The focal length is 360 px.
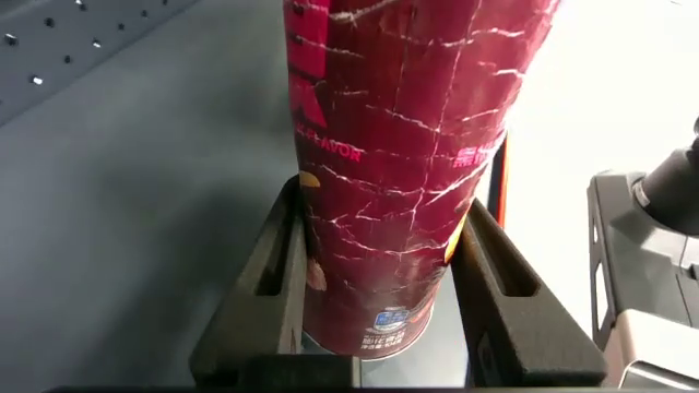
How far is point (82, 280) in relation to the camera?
0.563ft

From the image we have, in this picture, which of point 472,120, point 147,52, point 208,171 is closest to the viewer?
point 472,120

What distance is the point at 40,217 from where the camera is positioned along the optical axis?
0.19 meters

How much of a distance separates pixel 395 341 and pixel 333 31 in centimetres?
10.4

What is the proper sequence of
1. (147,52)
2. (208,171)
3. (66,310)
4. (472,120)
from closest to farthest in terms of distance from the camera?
(472,120) → (66,310) → (208,171) → (147,52)

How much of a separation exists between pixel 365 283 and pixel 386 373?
8.5 centimetres

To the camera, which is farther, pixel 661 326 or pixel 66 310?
pixel 661 326

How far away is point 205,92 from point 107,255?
0.498ft

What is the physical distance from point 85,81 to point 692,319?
0.50 metres

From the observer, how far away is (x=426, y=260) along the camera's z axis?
0.326 ft

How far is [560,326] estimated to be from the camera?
0.236 ft

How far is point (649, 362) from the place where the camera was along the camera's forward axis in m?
0.27

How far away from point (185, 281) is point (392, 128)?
0.495 feet

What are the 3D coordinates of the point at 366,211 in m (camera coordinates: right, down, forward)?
(0.005, 0.002, 0.087)

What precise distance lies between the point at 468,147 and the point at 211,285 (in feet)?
0.50

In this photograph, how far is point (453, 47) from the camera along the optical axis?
0.198ft

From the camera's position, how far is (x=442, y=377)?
0.17 metres

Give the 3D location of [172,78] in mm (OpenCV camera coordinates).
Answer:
(-138, -101, 283)

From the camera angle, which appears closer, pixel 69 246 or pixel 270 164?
pixel 69 246

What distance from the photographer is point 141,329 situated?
163 mm

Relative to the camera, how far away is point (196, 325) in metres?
0.17

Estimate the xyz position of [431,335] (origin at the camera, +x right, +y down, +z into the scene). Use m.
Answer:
(0.044, 0.067, 0.182)

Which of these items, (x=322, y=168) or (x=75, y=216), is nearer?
(x=322, y=168)
